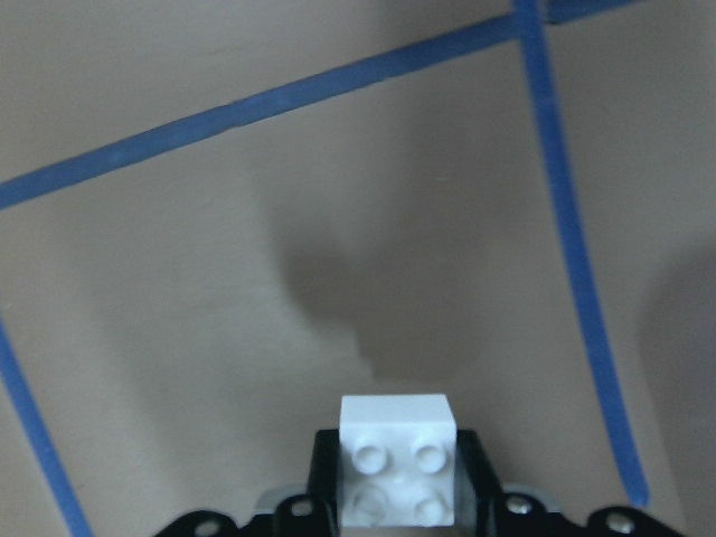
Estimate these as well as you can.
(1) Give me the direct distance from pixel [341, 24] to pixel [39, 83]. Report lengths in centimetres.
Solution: Approx. 11.6 centimetres.
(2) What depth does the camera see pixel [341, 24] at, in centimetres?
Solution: Approx. 18.3 centimetres.
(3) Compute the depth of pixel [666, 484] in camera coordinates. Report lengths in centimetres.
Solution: Approx. 22.5 centimetres.
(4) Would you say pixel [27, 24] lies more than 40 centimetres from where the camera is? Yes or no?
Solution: No.
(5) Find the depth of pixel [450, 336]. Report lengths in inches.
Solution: Approx. 8.2 inches.
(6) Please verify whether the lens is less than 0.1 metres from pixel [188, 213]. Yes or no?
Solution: No.
